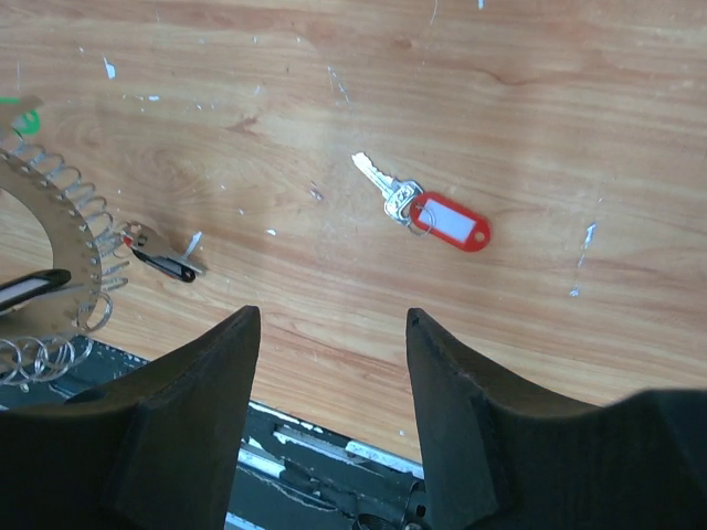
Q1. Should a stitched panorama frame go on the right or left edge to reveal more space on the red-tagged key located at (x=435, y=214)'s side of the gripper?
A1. Right

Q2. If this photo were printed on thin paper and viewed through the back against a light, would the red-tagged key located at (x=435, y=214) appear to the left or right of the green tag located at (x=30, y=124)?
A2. Left

